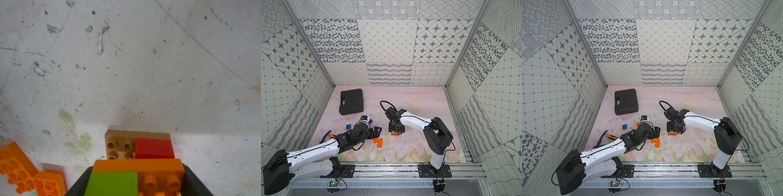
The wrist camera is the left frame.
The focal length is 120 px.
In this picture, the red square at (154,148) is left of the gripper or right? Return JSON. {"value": "right"}
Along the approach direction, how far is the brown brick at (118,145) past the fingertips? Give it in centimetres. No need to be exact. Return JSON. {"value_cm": 3}
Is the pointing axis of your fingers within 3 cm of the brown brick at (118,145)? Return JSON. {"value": true}
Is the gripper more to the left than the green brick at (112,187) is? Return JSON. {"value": false}
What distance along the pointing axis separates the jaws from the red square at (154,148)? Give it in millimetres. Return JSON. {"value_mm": 15}
